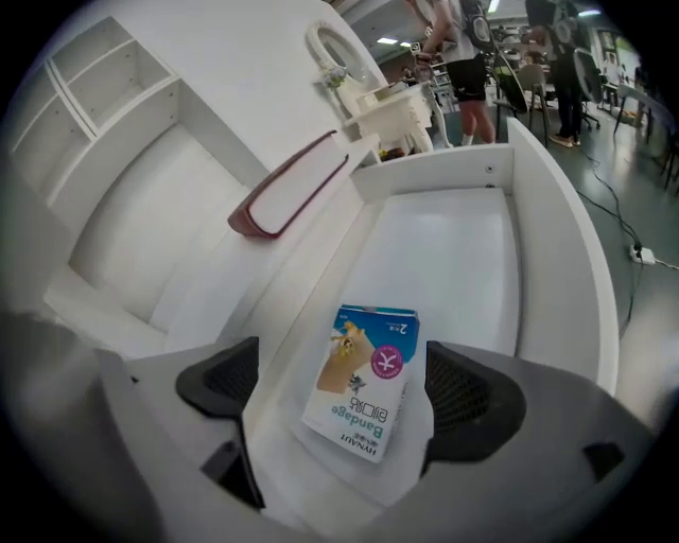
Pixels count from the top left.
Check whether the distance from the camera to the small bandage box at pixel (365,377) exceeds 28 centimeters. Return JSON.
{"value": false}
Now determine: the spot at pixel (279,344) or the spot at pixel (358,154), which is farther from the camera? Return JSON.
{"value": "spot at pixel (279,344)"}
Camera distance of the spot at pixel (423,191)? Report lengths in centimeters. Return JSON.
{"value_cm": 25.1}
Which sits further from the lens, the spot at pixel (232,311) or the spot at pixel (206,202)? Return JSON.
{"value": "spot at pixel (206,202)"}
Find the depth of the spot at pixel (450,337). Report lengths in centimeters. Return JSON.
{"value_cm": 12.5}
